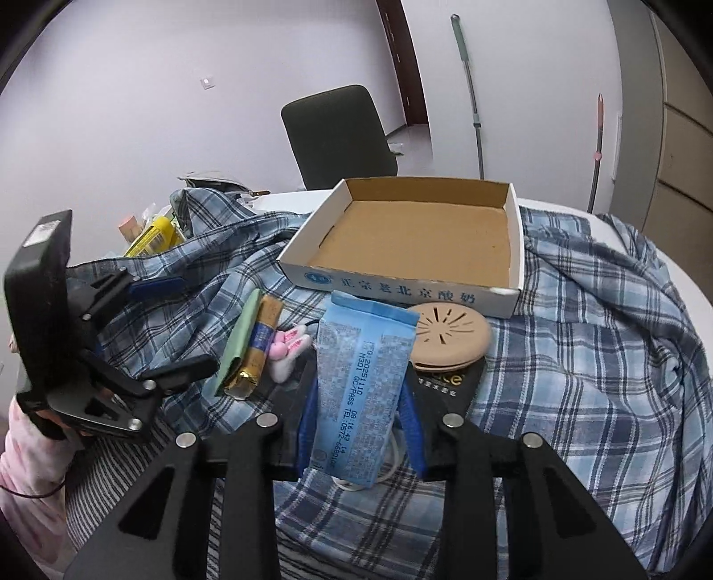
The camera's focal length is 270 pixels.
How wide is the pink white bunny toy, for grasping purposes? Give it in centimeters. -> 2.4 cm
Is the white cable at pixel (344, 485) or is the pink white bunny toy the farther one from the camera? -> The pink white bunny toy
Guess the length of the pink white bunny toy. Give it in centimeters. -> 5.1 cm
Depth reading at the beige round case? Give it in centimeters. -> 18.5 cm
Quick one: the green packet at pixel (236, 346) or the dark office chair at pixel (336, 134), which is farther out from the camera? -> The dark office chair
